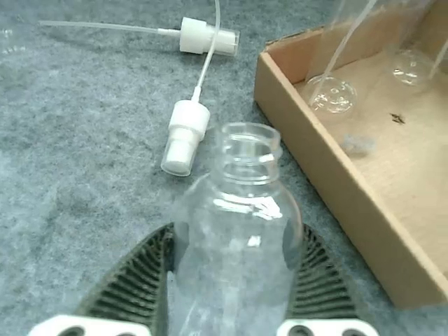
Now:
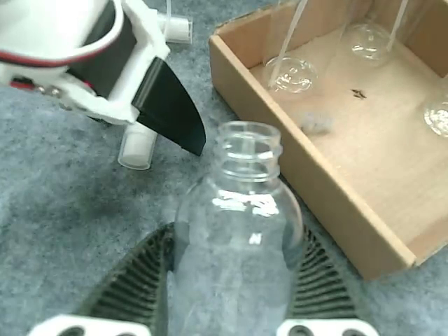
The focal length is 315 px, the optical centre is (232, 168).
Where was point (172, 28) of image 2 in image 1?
[219, 40]
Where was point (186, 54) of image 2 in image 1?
[229, 67]
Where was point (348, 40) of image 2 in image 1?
[389, 64]
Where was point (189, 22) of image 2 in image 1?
[236, 36]
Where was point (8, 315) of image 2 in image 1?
[48, 305]
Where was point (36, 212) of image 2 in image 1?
[80, 208]
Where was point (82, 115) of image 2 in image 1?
[127, 118]
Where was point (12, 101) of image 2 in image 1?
[63, 98]
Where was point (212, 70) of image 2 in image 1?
[255, 84]
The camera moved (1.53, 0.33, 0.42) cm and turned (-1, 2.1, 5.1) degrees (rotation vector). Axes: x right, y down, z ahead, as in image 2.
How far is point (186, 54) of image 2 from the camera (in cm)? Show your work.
Match in image 1: (229, 67)
Lens distortion: small
Corrected for the turn = (229, 67) rotated by (1, -2.1, -5.1) degrees = (208, 62)
Shift in x = 208 - 186 = 22 px
Pixels from centre = 208 - 232 = -24 px
Depth = (focal length * move right - pixels from centre * move ahead) / shift = (315 * 1.53 - (-24) * 0.42) / 22 = (481.95 - (-10.08)) / 22 = 492.03 / 22 = 22.4 cm
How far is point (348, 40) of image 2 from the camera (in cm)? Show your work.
Match in image 1: (389, 64)
Lens distortion: small
Corrected for the turn = (389, 64) rotated by (1, -2.1, -5.1) degrees = (366, 47)
Shift in x = 366 - 348 = 18 px
Pixels from centre = 366 - 232 = 134 px
Depth = (focal length * move right - pixels from centre * move ahead) / shift = (315 * 1.53 - 134 * 0.42) / 18 = (481.95 - 56.28) / 18 = 425.67 / 18 = 23.6 cm
